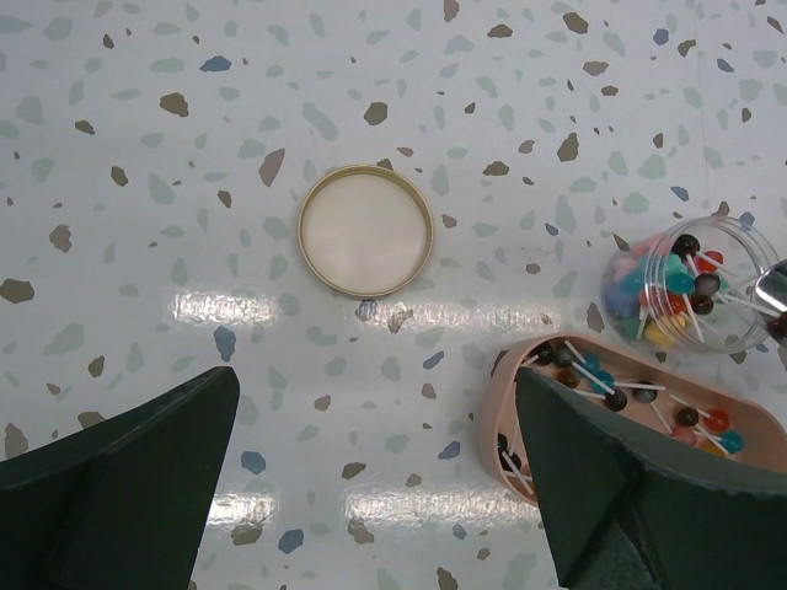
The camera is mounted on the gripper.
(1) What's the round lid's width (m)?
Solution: 0.087
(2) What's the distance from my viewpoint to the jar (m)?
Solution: 0.299
